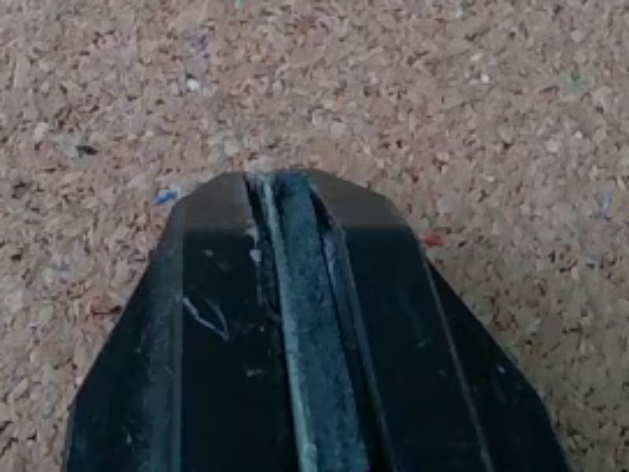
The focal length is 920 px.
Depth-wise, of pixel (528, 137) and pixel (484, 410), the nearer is pixel (484, 410).
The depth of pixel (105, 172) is 4.3in.
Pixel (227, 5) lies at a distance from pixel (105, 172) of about 1.2in.
